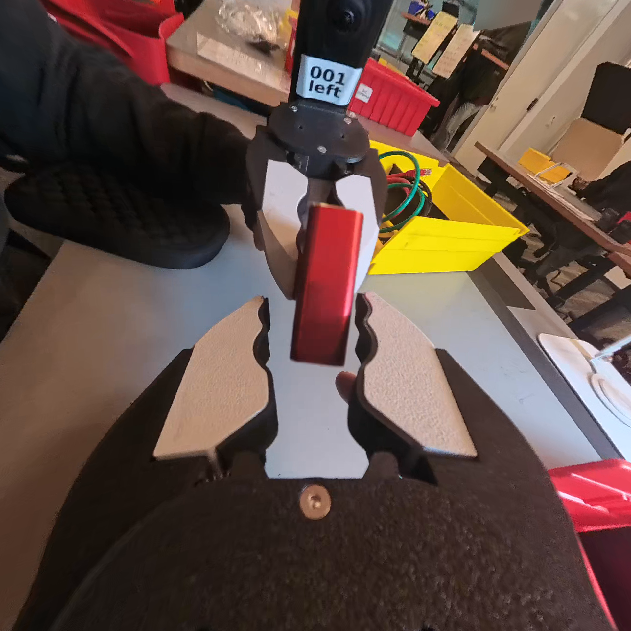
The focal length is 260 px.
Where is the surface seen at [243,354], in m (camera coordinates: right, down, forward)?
(-0.025, 0.013, 0.090)

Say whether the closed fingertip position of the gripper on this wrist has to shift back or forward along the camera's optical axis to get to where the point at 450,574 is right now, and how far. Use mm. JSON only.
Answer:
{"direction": "back", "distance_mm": 103}

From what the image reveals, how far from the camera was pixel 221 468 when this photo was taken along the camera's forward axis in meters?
0.065

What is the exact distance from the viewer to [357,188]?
177 millimetres

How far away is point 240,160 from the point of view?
0.861 ft

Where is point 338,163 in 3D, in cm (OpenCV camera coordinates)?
(1.6, -10.4, 18.1)

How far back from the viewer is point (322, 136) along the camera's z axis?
0.183 m

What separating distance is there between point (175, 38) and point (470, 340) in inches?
32.26

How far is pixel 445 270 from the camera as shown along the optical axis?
452mm

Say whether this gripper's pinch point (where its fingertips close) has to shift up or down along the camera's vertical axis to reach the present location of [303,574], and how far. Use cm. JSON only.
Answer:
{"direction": "down", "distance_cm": 4.9}

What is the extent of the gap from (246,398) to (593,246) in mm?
2114

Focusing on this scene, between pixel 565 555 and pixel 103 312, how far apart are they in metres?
0.269

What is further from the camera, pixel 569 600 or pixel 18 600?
pixel 18 600

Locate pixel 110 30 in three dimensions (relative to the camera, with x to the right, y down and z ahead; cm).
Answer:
(-36.8, -51.2, 47.5)

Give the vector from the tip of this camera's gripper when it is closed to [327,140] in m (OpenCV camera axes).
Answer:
(0.009, -0.112, 0.038)

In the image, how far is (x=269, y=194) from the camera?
15.9cm

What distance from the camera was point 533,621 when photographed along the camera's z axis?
37mm

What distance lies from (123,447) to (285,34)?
1.212m

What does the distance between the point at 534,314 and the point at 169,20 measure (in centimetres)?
101.8

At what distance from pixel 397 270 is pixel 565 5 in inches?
250.09

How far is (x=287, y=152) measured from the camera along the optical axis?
0.178 m

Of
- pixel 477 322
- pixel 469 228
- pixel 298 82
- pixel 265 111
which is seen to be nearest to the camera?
pixel 298 82

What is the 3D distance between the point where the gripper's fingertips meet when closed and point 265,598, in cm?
11.7

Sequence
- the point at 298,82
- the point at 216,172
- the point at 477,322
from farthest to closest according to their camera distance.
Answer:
the point at 477,322 → the point at 216,172 → the point at 298,82

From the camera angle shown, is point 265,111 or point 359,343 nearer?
point 359,343

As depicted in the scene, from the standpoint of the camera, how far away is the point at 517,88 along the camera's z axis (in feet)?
13.733
